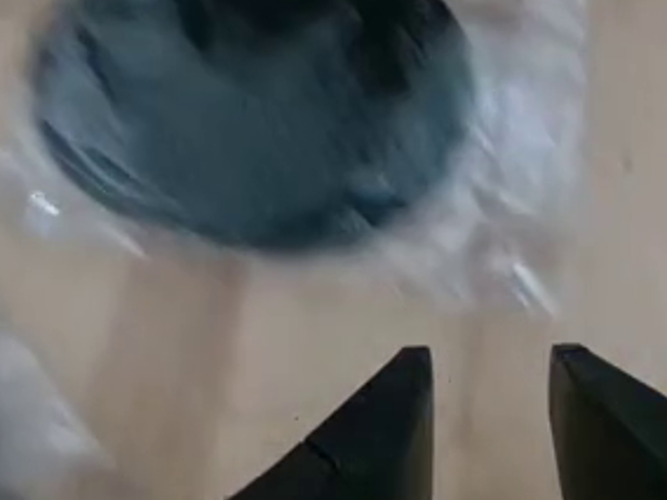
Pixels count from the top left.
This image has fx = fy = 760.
I want the one farther from the camera, point x=574, y=454 or point x=365, y=196. Reply in plain English.
=> My answer is point x=365, y=196.
Let me know the depth of point x=618, y=191. Round it. Reply in plain English.
=> It's about 15 cm away.
So how far away from us is point x=167, y=19 in this picture? Round it. Reply in plain English.
=> Maybe 18 cm.
Depth to point x=632, y=308, please. Round it. Reply in plain English.
=> Approximately 14 cm.
